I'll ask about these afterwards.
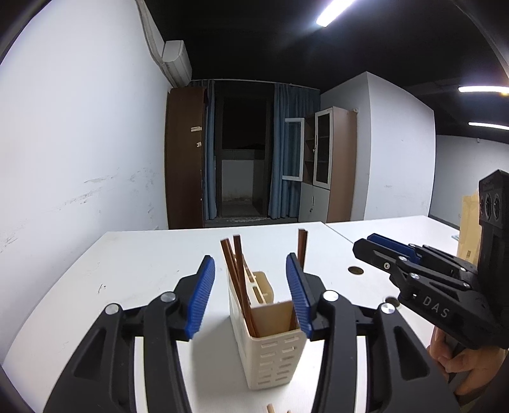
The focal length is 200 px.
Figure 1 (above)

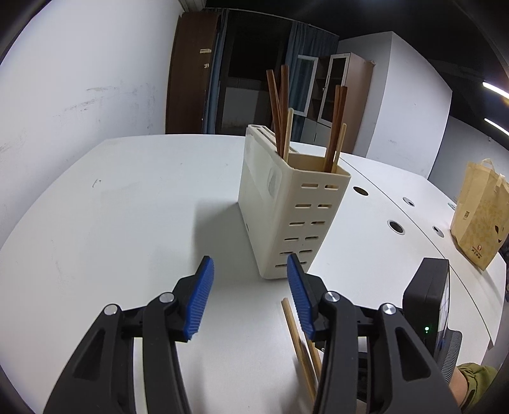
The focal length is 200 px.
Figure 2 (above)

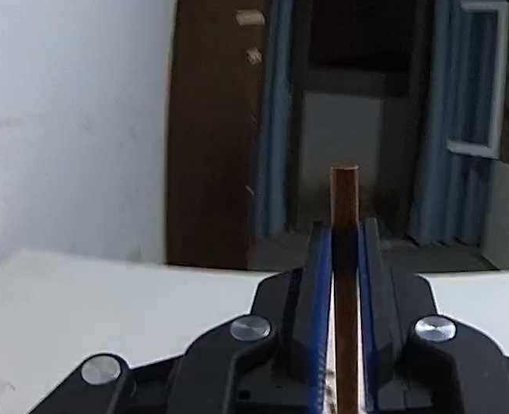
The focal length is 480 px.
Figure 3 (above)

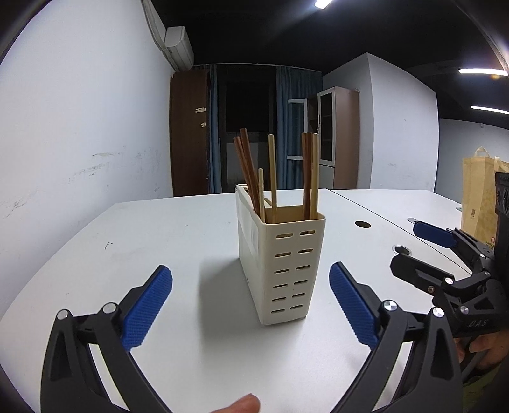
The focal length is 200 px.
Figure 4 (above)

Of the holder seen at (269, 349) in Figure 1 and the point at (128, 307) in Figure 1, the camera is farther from the point at (128, 307) in Figure 1.
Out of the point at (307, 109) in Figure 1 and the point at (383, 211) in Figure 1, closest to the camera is the point at (383, 211) in Figure 1.
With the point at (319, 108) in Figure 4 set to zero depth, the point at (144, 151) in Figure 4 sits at -99 centimeters.
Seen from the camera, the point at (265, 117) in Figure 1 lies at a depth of 317 centimeters.
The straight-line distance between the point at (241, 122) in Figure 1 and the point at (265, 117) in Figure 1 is 44 centimeters.
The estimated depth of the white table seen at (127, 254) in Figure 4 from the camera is 43 centimeters.
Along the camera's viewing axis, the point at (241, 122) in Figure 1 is 317 centimeters out.
